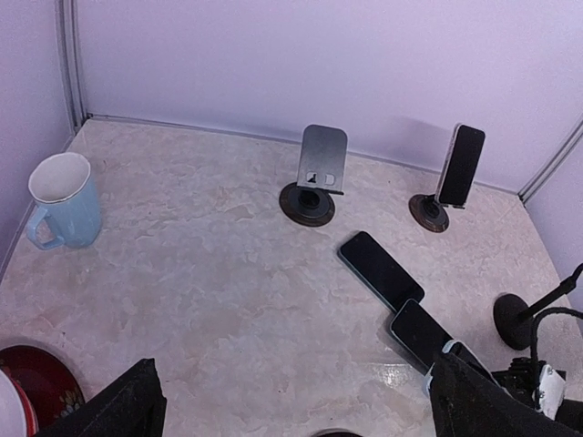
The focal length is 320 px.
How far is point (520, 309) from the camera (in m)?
0.48
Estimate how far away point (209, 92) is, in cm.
56.2
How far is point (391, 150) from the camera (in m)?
0.69
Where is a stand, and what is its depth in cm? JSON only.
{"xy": [428, 213], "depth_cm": 58.7}
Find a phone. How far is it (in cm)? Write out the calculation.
Position in the image: (377, 269)
Edges: (349, 240), (406, 299)
Span in pixels = √((406 - 349)² + (299 - 240)²) = 82 px
Actual span ≈ 12.6 cm
Distance from the camera = focal length × actual span / span in pixels = 320 × 12.6 / 82 = 49.2 cm
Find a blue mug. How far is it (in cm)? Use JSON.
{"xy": [61, 184], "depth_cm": 34.3}
